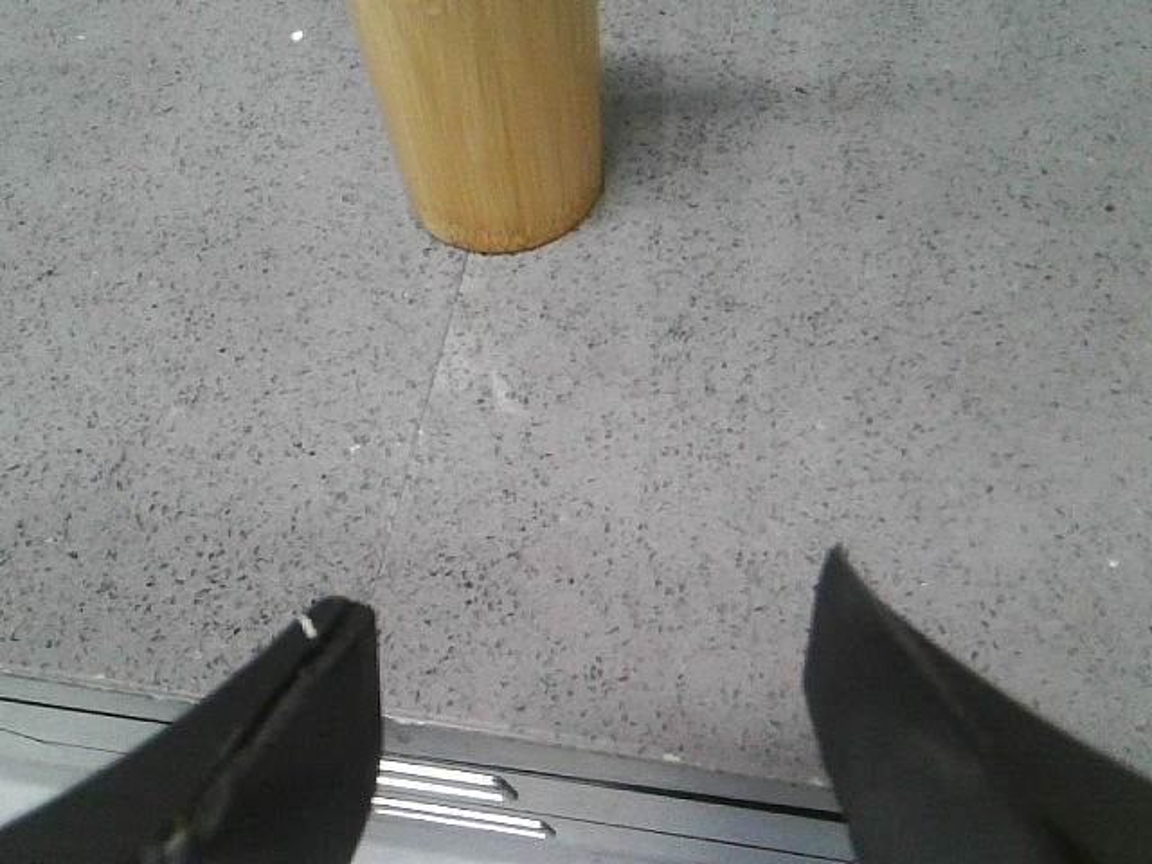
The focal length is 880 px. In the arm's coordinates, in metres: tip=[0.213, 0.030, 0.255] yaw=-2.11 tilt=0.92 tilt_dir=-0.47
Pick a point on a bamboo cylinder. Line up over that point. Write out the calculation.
Bamboo cylinder: at (486, 85)
Where the gripper would land: (641, 819)
Gap right in the picture ≈ -0.034 m
Gap up in the picture ≈ 0.197 m
Picture right, in the arm's axes = (cos(yaw), sin(yaw)) = (cos(-2.11), sin(-2.11)) = (-0.513, -0.858)
Picture up, in the arm's axes = (-sin(yaw), cos(yaw)) = (0.858, -0.513)
Move = gap right · picture right + gap up · picture up = -0.034 · (-0.513, -0.858) + 0.197 · (0.858, -0.513) = (0.186, -0.072) m
New position = tip + move = (0.213, 0.030) + (0.186, -0.072) = (0.399, -0.042) m
Distance to move = √(0.186² + (-0.072)²) = 0.199 m
Lined up before the move (within 0.02 m)? 0.199 ≥ 0.02, so no
